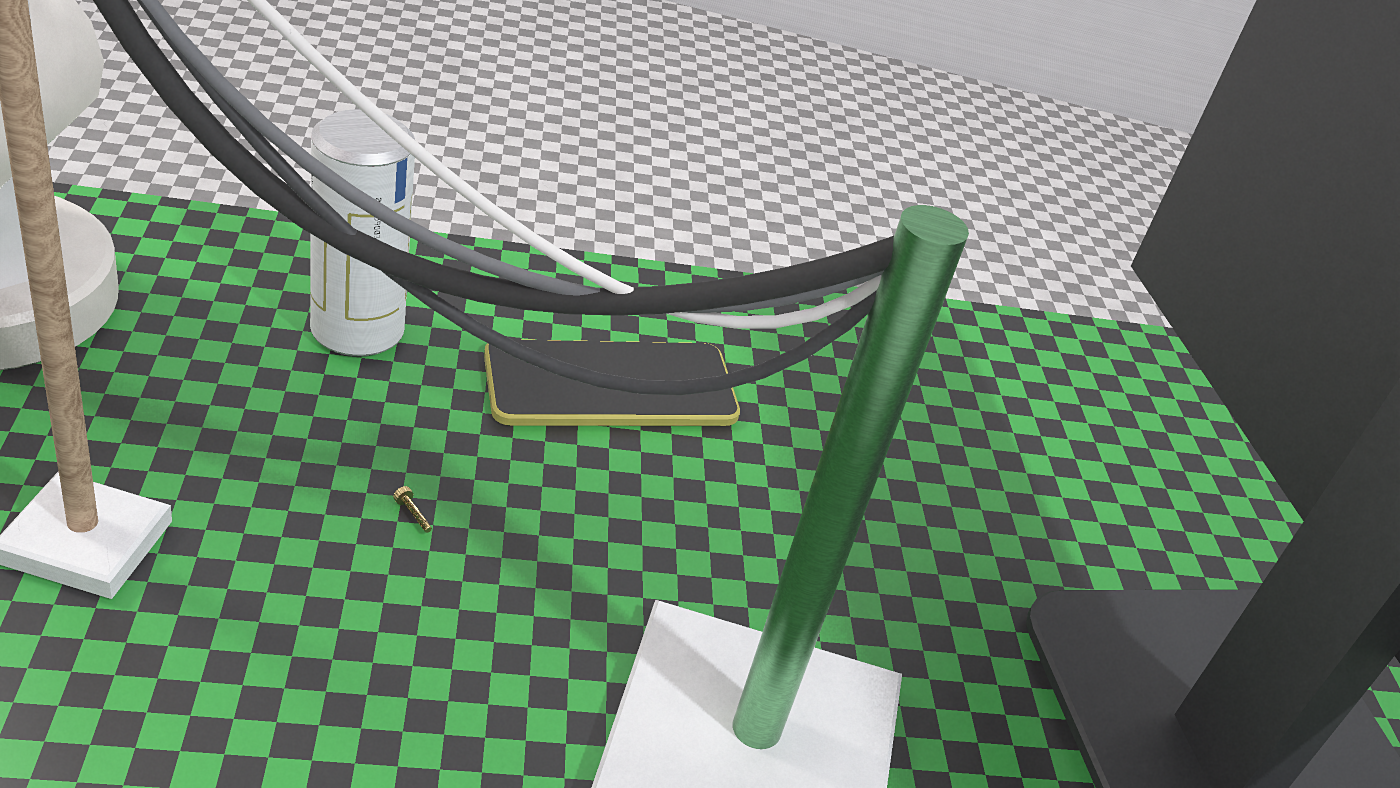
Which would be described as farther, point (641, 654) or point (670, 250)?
point (670, 250)

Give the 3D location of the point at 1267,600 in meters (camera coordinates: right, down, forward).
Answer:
(0.253, 0.092, 0.607)

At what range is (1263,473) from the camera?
2.799 ft

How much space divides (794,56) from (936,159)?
440 mm

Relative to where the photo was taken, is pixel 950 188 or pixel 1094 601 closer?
pixel 1094 601

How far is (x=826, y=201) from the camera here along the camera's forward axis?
2.484 metres

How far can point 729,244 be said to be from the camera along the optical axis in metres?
2.315

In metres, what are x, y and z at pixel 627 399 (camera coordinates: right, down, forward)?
(-0.042, 0.003, 0.780)

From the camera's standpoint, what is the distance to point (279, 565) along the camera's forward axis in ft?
2.139

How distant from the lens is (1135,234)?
8.549 ft

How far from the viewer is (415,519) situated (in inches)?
27.19

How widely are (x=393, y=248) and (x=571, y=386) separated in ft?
0.950

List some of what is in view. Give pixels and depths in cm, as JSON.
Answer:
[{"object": "phone", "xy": [594, 406], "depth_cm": 77.0}]

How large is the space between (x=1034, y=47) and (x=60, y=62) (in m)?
2.559

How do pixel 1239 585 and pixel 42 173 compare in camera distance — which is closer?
pixel 42 173

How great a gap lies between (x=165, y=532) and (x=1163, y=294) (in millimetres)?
530

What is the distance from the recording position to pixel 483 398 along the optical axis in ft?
2.527

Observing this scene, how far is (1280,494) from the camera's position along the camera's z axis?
2.756ft
